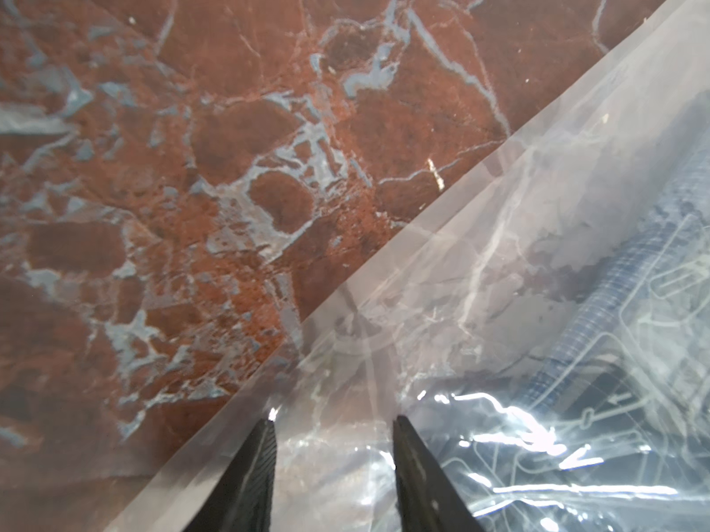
**Question:** The spot at (234, 194) from the spot at (302, 257), distance, in inches?
**Answer:** 1.1 in

**Question:** Report the depth value at the spot at (302, 257). [inches]
**Answer:** 3.8 in

**Question:** In this picture, how far from the camera is the spot at (573, 52), in inches?
**Answer:** 5.4 in

**Question:** Estimate how far from the lens the spot at (28, 454) is. [inches]
**Answer:** 2.8 in

**Question:** Report the point-to-point distance between the spot at (54, 165) and the spot at (381, 68). [inches]
**Answer:** 3.8 in

**Question:** If you measured straight from the spot at (28, 454) to the spot at (238, 95) with a ruler, what would you get, in inches?
**Answer:** 4.1 in

